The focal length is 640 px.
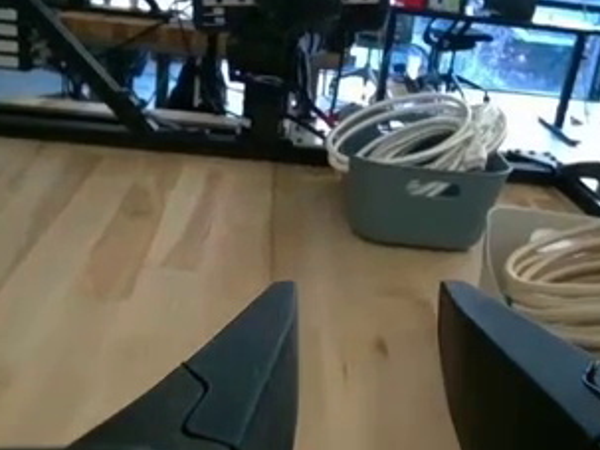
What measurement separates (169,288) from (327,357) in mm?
134

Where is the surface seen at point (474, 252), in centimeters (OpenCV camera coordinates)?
(15.8, 2.5, 58.1)

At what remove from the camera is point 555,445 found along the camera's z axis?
72mm

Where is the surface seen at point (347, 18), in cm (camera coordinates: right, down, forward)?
(4.6, -19.9, 61.5)

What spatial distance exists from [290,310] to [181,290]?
0.389m

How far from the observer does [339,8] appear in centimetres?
57.6

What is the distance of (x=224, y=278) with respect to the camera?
0.500 m

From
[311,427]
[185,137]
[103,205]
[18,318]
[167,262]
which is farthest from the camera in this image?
[185,137]

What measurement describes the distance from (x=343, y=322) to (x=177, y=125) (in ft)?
1.277

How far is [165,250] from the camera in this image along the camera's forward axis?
53.0 cm

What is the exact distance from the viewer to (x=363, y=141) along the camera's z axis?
26.13 inches

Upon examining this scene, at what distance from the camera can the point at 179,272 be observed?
0.499m

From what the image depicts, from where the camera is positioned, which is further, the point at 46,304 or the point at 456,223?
the point at 456,223

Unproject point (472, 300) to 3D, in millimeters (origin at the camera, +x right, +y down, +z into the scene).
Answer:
(27, 12, 101)

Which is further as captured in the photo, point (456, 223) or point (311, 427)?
point (456, 223)

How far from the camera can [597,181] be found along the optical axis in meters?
0.757

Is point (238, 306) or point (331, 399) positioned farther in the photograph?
point (238, 306)

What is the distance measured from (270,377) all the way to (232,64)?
674 mm

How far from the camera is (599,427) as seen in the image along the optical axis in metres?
0.063

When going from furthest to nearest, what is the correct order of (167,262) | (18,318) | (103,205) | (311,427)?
1. (103,205)
2. (167,262)
3. (18,318)
4. (311,427)

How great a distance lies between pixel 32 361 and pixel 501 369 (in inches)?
14.08

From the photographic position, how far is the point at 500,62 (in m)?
4.038

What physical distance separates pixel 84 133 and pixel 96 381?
0.437m
